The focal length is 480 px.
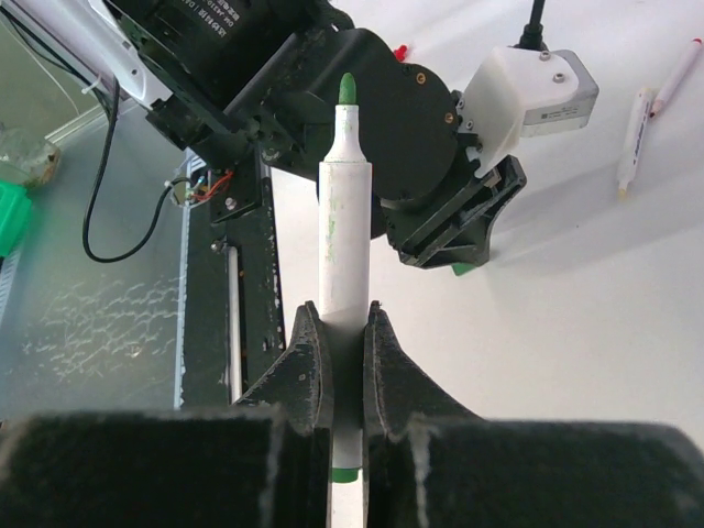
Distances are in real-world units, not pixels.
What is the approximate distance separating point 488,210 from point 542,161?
0.499 ft

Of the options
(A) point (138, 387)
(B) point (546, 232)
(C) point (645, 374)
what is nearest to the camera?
(C) point (645, 374)

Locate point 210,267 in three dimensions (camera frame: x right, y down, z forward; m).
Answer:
(-0.161, 0.004, 0.542)

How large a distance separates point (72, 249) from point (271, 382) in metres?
0.720

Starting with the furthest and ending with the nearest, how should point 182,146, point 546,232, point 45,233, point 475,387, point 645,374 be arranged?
point 45,233 → point 182,146 → point 546,232 → point 475,387 → point 645,374

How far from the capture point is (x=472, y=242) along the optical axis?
0.352 metres

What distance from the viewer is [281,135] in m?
0.232

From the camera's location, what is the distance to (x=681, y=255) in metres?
0.337

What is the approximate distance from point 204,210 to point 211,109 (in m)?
0.391

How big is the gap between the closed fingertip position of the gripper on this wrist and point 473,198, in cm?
16.8

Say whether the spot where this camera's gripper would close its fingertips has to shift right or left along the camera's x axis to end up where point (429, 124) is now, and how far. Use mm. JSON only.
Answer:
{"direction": "right", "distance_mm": 33}

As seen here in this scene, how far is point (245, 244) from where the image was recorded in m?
0.539

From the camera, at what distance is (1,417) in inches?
22.94

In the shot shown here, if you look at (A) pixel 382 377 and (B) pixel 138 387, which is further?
(B) pixel 138 387

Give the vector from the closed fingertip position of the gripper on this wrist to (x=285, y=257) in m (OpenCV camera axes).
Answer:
(-0.070, -0.023, 0.355)

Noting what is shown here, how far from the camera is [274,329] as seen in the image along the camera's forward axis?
18.39 inches

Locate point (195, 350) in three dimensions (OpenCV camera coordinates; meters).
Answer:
(-0.164, 0.090, 0.496)

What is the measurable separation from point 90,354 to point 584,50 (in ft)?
2.082

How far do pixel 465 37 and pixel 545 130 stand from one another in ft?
1.135

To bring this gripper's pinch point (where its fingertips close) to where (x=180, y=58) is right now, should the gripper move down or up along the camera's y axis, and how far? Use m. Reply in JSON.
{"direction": "up", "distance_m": 0.106}

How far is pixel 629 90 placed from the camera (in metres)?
0.418

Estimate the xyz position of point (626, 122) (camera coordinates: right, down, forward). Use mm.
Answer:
(237, -122, 405)

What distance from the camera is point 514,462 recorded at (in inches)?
1.29

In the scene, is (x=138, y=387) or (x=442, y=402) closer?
(x=442, y=402)

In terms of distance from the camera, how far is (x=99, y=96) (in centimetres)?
81.9

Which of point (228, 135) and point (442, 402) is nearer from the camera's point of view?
point (442, 402)

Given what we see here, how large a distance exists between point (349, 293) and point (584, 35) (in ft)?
1.580
